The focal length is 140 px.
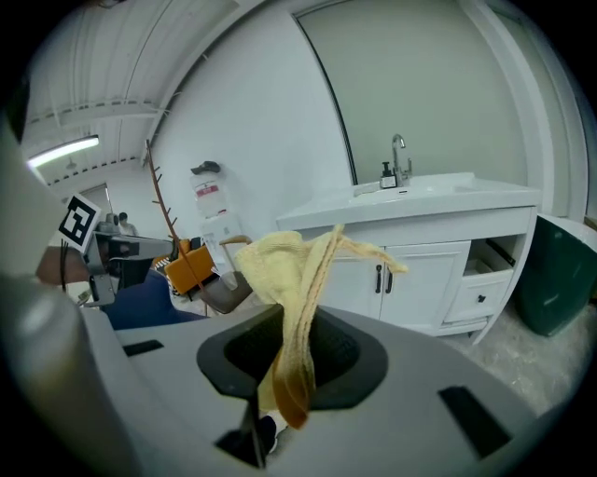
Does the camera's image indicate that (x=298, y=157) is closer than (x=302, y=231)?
No

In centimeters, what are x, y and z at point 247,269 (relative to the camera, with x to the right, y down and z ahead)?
(-4.3, 2.9, 11.4)

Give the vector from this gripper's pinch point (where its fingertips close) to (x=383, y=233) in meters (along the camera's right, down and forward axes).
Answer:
(0.264, -0.061, 0.281)

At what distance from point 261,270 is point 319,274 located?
1.87 inches

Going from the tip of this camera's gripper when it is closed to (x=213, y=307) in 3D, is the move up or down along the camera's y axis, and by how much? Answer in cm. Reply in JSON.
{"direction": "down", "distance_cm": 35.2}

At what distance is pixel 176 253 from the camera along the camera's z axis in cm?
190.2

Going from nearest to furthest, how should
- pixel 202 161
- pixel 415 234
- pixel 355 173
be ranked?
1. pixel 415 234
2. pixel 355 173
3. pixel 202 161

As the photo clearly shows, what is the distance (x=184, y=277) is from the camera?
1414 mm

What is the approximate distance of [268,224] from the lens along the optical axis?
118.3 cm

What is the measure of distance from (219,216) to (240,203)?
8.71 inches

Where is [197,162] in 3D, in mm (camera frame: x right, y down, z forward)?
(-1165, -846, 1306)

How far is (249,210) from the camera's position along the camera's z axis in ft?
3.967

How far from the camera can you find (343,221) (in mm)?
391

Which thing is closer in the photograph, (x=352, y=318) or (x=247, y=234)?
(x=352, y=318)

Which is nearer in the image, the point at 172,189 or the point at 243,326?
the point at 243,326

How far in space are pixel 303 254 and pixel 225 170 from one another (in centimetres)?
141.4

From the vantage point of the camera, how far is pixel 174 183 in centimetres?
172.1

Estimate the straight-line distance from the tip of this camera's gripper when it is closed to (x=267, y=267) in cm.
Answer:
3.3

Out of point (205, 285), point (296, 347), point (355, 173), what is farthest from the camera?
point (205, 285)

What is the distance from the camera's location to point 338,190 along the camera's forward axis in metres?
0.843

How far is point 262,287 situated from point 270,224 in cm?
109.6

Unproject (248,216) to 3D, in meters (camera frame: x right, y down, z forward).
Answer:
(-0.459, -0.178, 1.243)

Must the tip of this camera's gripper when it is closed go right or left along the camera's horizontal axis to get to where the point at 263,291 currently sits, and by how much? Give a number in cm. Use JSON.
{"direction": "left", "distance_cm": 2.2}

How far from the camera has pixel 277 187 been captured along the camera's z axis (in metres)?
1.015

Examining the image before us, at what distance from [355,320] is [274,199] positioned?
3.502ft

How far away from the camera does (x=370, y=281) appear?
1.540 ft

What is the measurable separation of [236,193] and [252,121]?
626 mm
